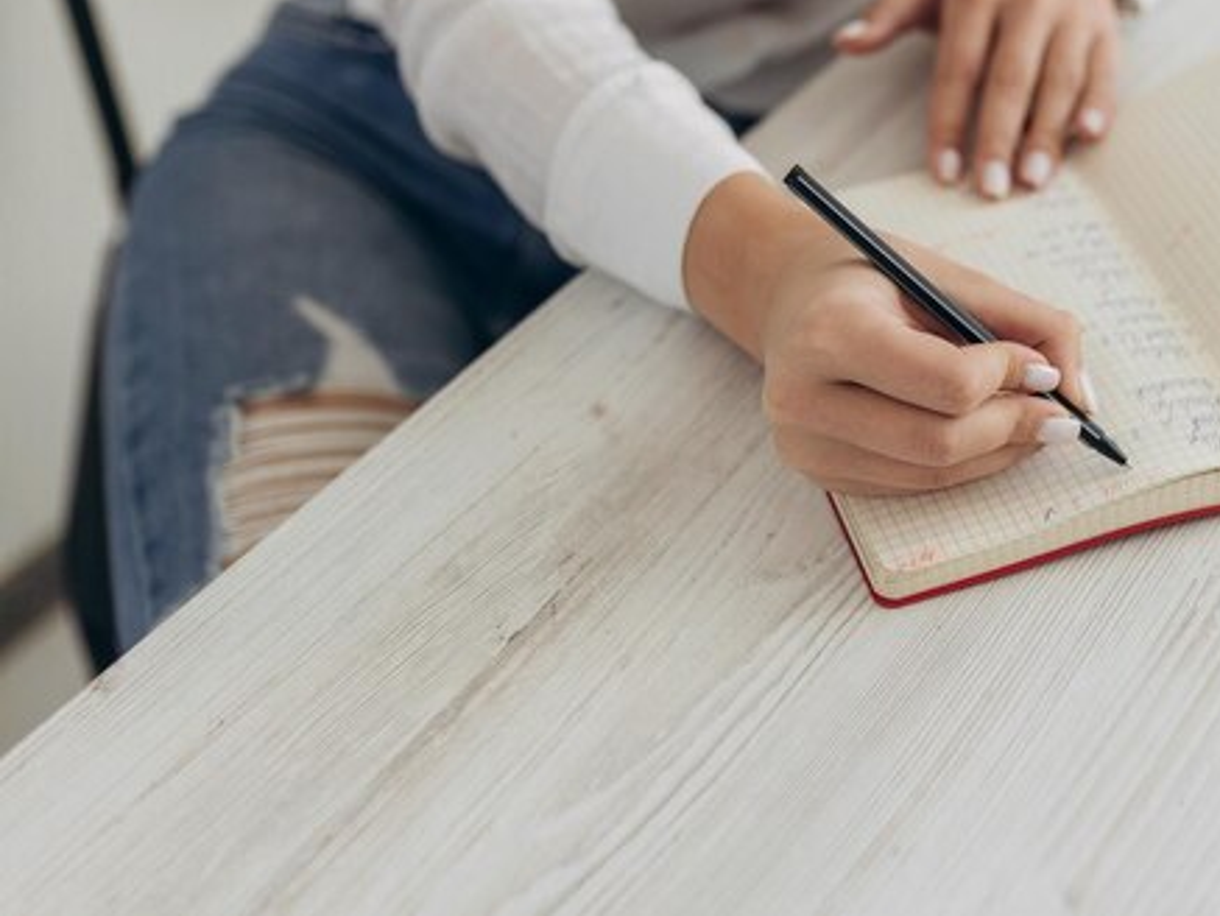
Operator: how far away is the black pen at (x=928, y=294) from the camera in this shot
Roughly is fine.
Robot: roughly 31 in
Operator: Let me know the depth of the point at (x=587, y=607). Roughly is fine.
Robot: roughly 30 in
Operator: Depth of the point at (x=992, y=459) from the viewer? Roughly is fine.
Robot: roughly 31 in
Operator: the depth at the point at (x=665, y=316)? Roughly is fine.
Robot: roughly 34 in
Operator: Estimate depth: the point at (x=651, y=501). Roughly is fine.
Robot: roughly 31 in
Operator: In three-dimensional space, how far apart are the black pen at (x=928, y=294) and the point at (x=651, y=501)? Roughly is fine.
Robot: roughly 4 in
